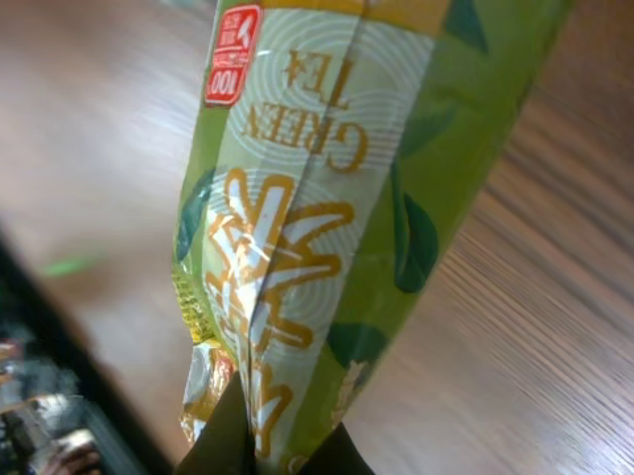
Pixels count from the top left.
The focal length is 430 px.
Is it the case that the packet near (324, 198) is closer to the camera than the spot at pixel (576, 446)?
Yes.

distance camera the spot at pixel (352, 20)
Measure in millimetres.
66

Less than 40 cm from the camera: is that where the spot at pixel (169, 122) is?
Yes.

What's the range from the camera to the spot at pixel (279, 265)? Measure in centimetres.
6.9

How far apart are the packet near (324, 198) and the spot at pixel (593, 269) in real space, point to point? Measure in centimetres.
11.1

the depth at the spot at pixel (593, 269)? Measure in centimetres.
14.0

